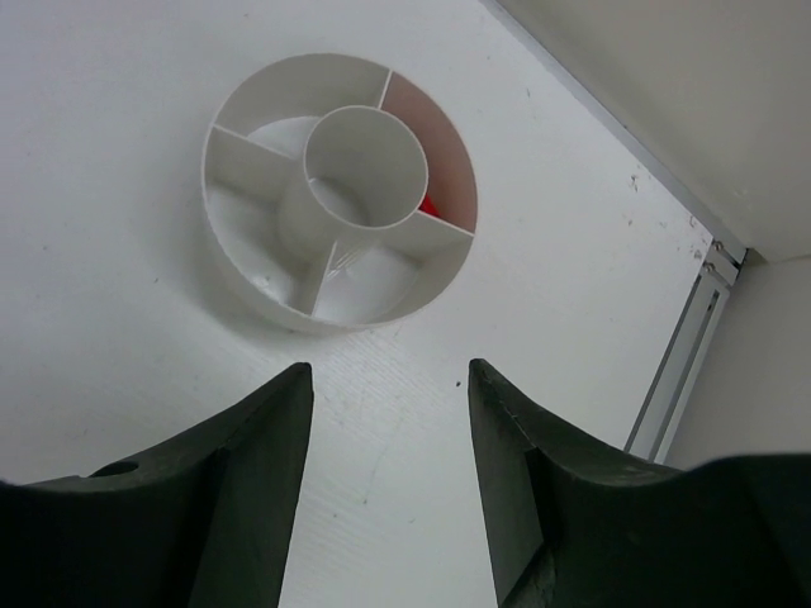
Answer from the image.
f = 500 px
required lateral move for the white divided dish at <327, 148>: left
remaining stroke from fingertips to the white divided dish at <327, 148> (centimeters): 15.6
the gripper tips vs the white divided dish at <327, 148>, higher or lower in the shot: lower
